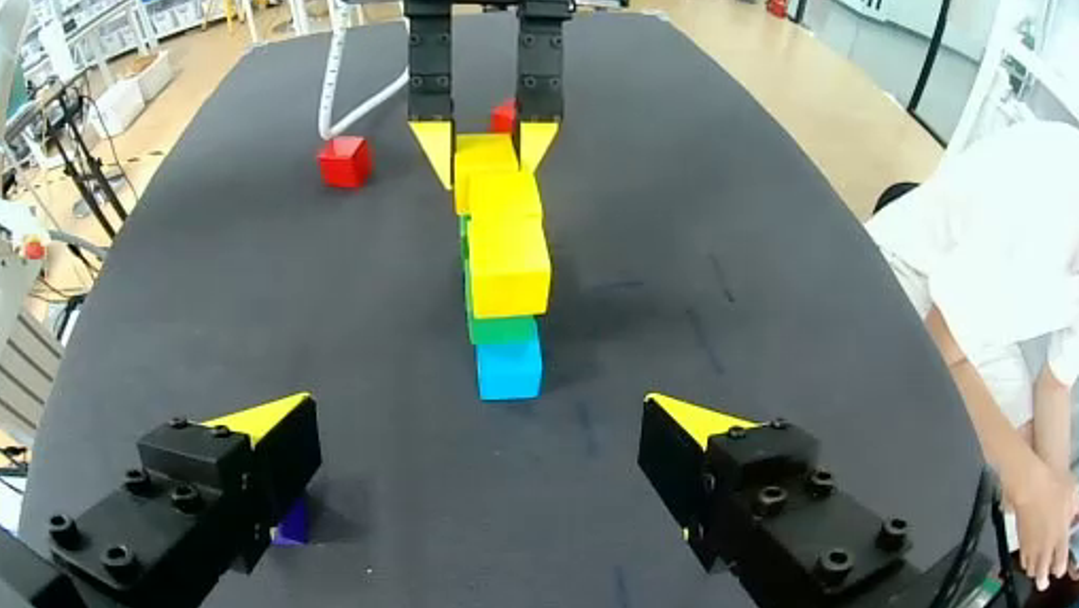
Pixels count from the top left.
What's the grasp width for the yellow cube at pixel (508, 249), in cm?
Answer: 3.0 cm
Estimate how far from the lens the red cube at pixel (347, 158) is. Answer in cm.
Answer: 32.3 cm.
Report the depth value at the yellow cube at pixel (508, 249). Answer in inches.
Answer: Roughly 6.8 in from the viewpoint.
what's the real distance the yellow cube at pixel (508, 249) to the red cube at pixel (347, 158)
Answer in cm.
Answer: About 20.2 cm, straight-line.
